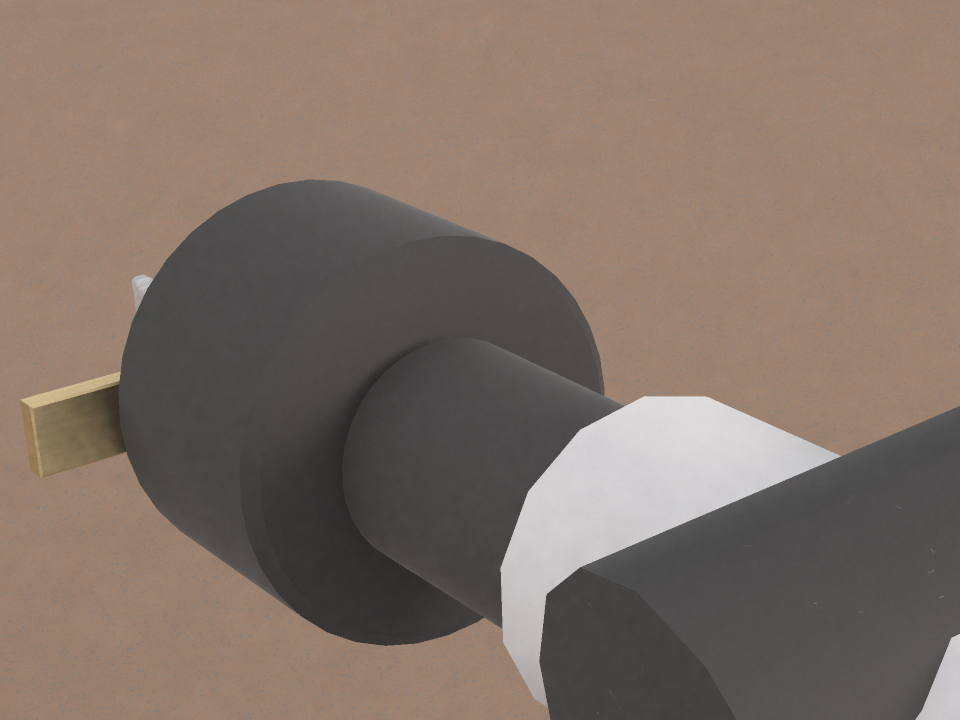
Nearer to camera: the surface at (454, 262), or the surface at (614, 394)? the surface at (454, 262)
Depth-wise, the surface at (297, 714) or the surface at (290, 307): which comes first? the surface at (290, 307)
Guess how far the surface at (610, 410) is from the lens. Answer in mm. 454 millimeters
